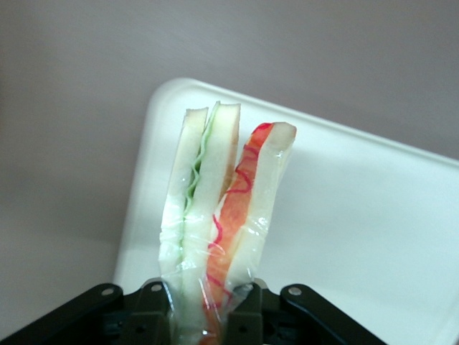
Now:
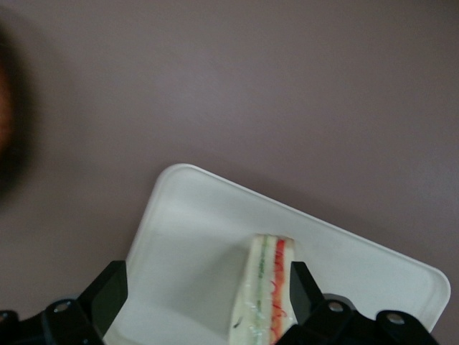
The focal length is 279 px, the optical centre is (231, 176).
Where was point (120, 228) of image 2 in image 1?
[112, 180]
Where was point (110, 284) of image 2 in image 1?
on the gripper
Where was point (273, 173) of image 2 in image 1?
[298, 82]
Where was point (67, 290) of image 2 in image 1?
[64, 261]
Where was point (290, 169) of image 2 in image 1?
[320, 74]
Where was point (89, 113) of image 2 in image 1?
[41, 29]
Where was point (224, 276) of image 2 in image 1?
hidden
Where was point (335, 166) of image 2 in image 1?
[379, 62]
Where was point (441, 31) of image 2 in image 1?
out of view
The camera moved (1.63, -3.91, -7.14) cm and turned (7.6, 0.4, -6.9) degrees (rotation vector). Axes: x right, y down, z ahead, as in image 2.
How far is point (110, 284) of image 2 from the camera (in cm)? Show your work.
Match in image 1: it moves with the camera, so can't triangulate
Depth: about 12.9 cm
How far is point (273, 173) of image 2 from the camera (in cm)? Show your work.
Match in image 1: (298, 82)
Lens distortion: small
Without the rotation = (298, 82) rotated by (-7.6, -0.4, 6.9) degrees = (302, 130)
Parallax in y = 130 - 173 = -43 px
Pixels from centre = 130 - 176 = -46 px
Depth = (focal length * move down - pixels from centre * move ahead) / parallax = (279 * (-3.91) - (-46) * (-7.14)) / (-43) = (-1090.89 - 328.44) / (-43) = -1419.33 / (-43) = 33.0 cm
